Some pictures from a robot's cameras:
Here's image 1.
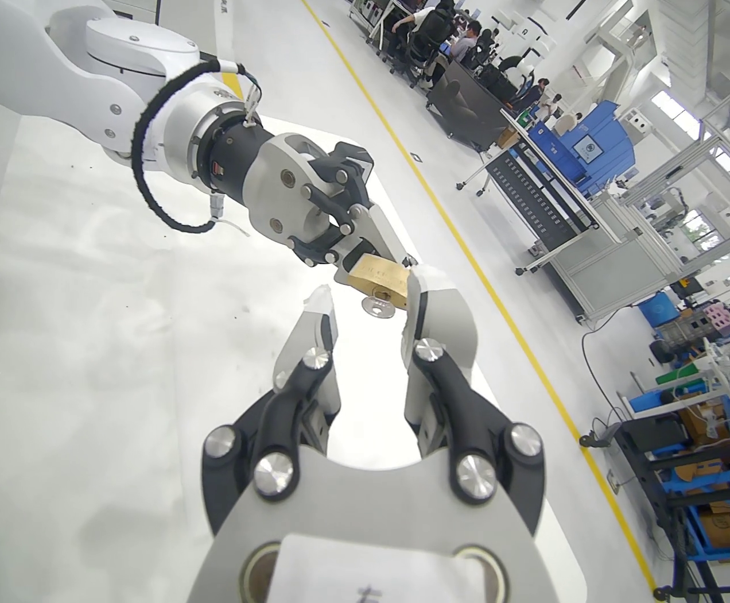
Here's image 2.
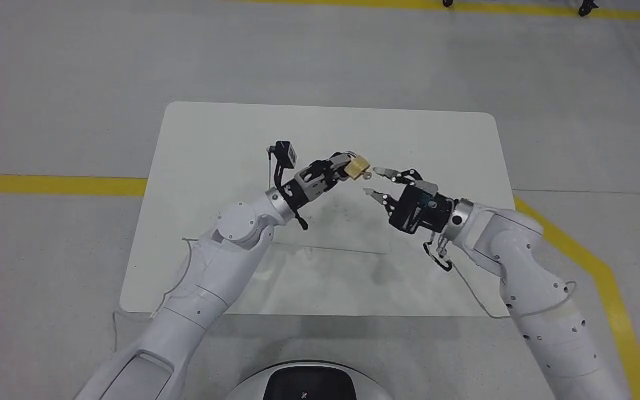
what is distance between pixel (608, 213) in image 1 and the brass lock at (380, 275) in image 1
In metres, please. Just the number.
3.39
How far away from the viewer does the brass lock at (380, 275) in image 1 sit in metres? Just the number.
0.19
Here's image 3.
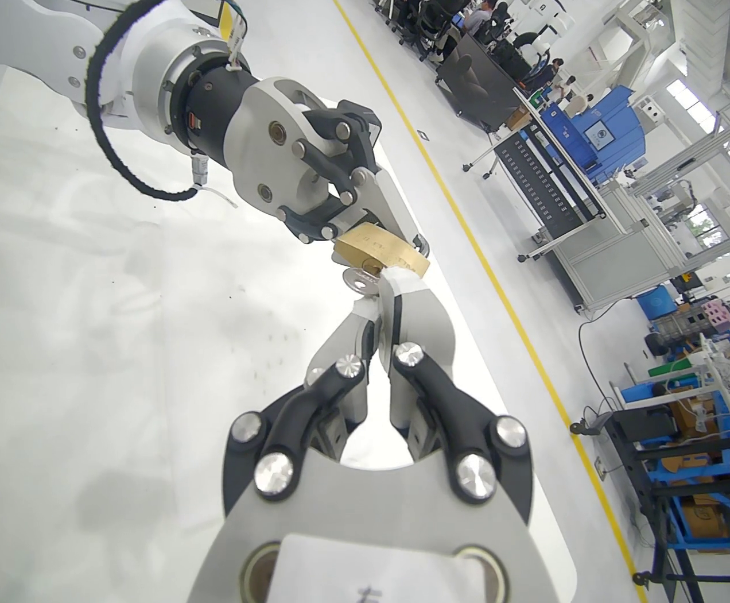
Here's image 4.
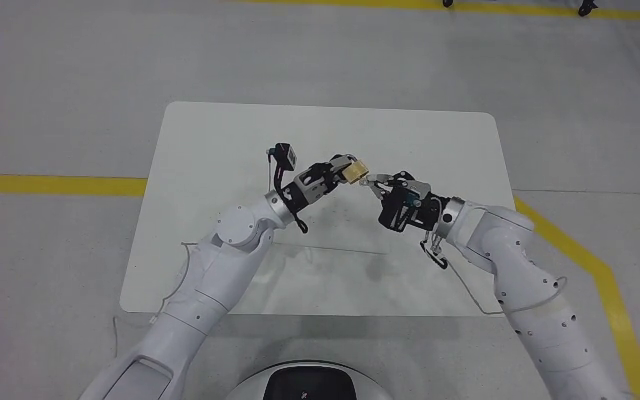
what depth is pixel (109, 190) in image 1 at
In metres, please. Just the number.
0.32
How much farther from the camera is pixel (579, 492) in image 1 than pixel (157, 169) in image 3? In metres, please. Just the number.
1.21
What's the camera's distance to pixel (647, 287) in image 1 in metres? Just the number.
2.32
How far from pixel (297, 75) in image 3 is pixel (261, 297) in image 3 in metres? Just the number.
2.52
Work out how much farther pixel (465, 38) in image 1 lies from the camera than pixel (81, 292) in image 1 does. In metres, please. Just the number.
3.71
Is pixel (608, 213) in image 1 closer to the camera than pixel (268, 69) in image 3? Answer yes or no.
No.
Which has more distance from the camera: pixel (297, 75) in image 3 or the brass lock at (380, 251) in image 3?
pixel (297, 75) in image 3
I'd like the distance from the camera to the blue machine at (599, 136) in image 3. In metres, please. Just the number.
4.76
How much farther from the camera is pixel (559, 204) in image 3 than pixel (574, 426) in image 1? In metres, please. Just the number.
0.50
